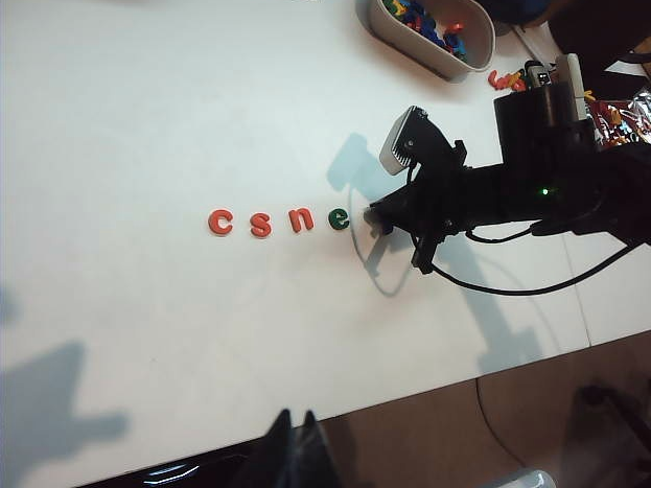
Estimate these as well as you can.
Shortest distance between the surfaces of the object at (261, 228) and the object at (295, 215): 0.023 m
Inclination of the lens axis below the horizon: 61°
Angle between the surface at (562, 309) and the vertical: 90°
